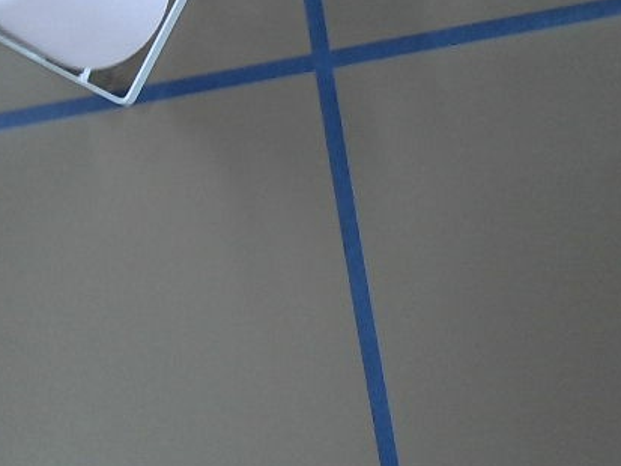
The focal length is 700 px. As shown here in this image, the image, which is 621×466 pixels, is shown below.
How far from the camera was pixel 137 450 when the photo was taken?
1.299 ft

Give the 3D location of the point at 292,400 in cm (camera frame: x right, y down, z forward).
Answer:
(-1.0, 9.3, 39.4)

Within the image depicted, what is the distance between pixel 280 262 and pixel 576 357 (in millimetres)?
165

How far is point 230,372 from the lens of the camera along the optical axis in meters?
0.39

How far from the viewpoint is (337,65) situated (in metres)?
0.39

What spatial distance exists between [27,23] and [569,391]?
325 mm

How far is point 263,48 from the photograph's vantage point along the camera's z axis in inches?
15.20

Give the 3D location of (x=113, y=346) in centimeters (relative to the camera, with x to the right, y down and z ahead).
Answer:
(-11.2, 6.5, 39.4)

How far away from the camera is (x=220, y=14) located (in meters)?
0.39

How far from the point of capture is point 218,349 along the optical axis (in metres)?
0.39

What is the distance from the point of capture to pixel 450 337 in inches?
15.43

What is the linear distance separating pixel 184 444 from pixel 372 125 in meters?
0.21

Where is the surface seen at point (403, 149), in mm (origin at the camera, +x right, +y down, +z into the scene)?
(51, -46, 388)

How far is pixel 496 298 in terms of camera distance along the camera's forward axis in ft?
1.28

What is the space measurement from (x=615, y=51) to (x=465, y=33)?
0.259 ft

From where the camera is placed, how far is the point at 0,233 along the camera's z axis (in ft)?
1.29

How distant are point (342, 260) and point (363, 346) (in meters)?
0.05

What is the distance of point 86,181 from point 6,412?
0.14m
